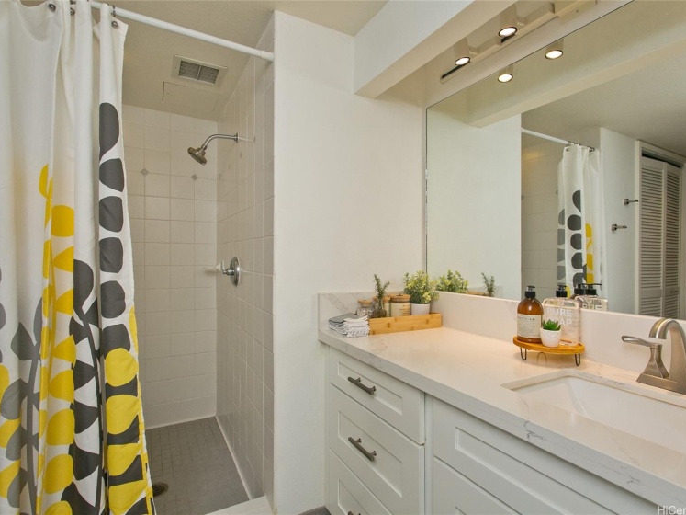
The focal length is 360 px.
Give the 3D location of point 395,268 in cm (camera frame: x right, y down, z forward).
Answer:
(26, 6, 176)

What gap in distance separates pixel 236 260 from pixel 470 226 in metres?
1.29

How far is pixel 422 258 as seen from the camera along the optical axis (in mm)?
1831

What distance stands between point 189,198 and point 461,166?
1909 millimetres

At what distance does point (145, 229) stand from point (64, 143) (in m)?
1.33

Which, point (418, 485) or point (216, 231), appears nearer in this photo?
point (418, 485)

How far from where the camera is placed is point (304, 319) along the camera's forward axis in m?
1.54

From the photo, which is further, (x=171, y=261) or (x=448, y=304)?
(x=171, y=261)

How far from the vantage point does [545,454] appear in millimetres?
694

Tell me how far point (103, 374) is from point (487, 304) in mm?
1472

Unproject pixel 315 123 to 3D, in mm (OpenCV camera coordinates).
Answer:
(-118, -582, 1559)

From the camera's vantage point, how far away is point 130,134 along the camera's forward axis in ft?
8.00

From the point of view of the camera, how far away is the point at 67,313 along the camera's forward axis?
117 centimetres

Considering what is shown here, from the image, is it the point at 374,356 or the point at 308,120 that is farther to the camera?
the point at 308,120

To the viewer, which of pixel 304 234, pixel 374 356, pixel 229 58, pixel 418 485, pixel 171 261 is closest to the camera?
pixel 418 485

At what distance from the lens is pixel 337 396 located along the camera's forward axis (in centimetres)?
147

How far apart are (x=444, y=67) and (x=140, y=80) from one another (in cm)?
169

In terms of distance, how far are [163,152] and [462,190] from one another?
2.04 meters

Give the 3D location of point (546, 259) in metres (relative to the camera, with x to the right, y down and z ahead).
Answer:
(0.77, 0.01, 1.33)

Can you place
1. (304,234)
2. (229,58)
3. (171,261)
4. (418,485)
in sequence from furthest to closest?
(171,261)
(229,58)
(304,234)
(418,485)

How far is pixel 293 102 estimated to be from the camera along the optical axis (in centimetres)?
151

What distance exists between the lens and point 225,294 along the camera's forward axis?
2.41 m

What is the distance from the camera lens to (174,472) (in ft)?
6.53
